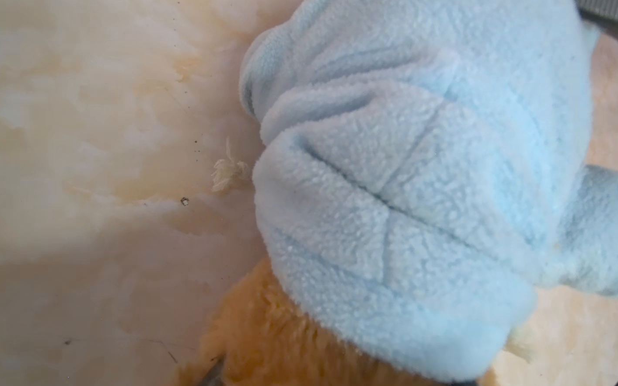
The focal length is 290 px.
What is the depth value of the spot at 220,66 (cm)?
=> About 16.2 cm
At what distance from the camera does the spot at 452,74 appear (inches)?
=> About 2.5 in
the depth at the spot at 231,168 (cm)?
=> About 15.3 cm
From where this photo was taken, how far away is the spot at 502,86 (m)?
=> About 0.068 m
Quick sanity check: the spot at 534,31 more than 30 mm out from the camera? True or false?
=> True
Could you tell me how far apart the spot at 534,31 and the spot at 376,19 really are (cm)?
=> About 4.1 cm
